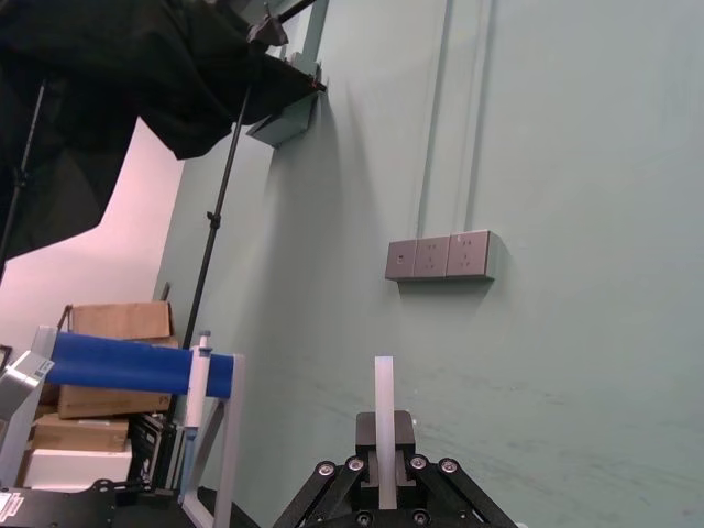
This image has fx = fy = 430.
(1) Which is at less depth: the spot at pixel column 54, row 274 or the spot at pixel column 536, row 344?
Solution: spot at pixel column 536, row 344
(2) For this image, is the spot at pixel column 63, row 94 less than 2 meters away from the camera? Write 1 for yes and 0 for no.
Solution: 1
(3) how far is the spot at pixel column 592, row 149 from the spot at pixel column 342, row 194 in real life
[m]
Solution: 0.684
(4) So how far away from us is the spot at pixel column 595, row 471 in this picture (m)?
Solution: 0.606
